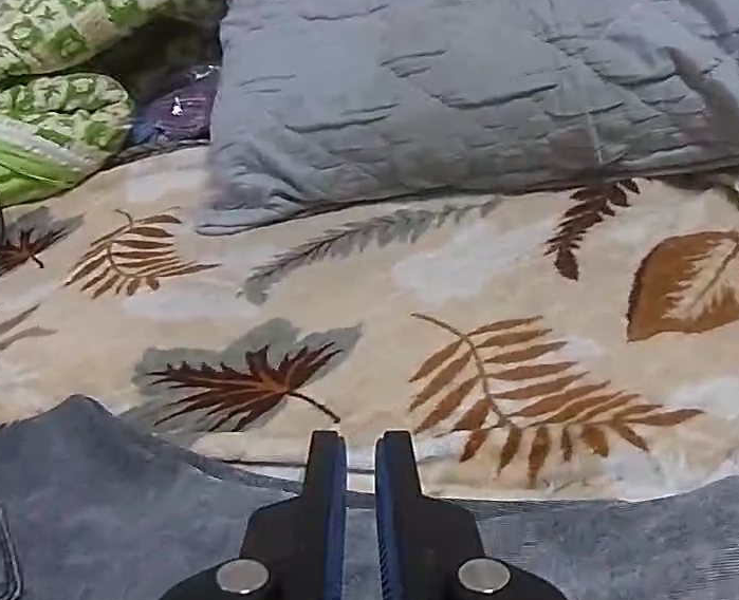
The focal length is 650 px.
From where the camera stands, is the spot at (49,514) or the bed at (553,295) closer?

The spot at (49,514)

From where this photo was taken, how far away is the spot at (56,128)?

About 25.2 inches

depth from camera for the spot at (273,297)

About 19.0 inches

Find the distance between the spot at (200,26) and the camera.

About 29.9 inches

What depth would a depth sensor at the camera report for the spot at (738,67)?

About 17.3 inches

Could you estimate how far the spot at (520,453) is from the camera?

About 12.4 inches

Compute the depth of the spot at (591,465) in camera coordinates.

About 11.4 inches

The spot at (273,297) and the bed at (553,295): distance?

About 8.0 inches

